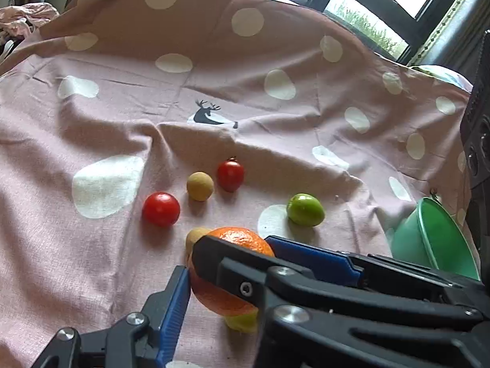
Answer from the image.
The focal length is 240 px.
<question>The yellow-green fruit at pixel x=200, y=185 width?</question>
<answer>25 millimeters.</answer>
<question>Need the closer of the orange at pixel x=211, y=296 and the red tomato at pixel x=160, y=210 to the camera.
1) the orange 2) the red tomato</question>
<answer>1)</answer>
